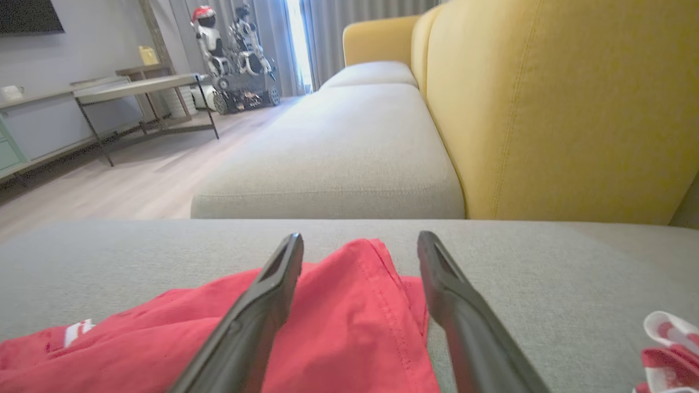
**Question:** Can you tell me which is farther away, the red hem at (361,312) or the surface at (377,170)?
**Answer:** The surface at (377,170) is more distant.

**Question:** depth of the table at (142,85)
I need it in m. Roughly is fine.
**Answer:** Looks like 1.79 meters.

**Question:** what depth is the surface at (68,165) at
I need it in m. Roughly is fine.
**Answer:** Somewhere near 2.13 meters.

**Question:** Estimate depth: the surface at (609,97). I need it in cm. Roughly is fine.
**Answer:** It's roughly 34 centimeters from the lens.

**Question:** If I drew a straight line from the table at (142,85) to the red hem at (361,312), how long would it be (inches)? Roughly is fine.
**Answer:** Looks like 86 inches.

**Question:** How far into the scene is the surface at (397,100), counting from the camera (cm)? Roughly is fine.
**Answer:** About 107 centimeters from the camera.

